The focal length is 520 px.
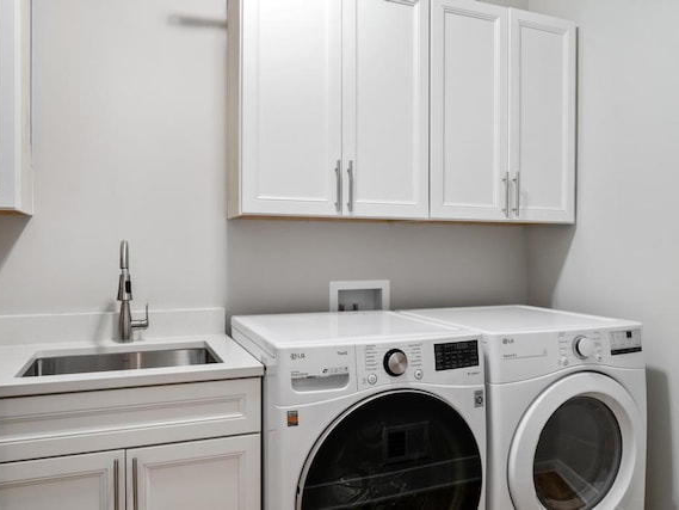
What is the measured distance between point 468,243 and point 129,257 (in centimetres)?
148

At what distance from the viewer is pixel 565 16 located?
7.55ft

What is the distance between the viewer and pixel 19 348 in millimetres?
1705

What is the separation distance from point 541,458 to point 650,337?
0.65 m

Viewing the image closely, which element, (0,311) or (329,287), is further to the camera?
(329,287)

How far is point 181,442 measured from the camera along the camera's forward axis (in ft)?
4.67

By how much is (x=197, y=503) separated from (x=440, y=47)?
1.75 metres

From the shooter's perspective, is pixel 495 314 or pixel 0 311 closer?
pixel 0 311

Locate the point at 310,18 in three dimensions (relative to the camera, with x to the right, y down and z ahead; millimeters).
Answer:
(-100, -816, 1798)

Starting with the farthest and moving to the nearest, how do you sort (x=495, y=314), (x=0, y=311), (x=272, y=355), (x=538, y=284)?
(x=538, y=284) > (x=495, y=314) > (x=0, y=311) > (x=272, y=355)

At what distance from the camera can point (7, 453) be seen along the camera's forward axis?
50.0 inches

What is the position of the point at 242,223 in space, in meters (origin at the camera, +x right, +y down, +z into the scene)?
(-0.38, -0.12, 2.05)

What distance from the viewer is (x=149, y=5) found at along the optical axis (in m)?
1.91

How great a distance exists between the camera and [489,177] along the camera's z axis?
2076 millimetres

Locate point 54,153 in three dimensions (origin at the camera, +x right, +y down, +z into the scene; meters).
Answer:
(-1.00, -0.35, 1.80)

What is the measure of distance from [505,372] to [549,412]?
20 centimetres

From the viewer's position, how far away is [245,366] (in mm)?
1483

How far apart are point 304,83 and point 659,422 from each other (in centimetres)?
175

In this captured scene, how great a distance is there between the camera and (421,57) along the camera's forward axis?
6.40ft

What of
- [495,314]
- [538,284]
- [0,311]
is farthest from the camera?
[538,284]

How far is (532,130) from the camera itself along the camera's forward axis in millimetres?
2145

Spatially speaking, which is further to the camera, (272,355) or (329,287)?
(329,287)

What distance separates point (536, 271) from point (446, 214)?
781 mm
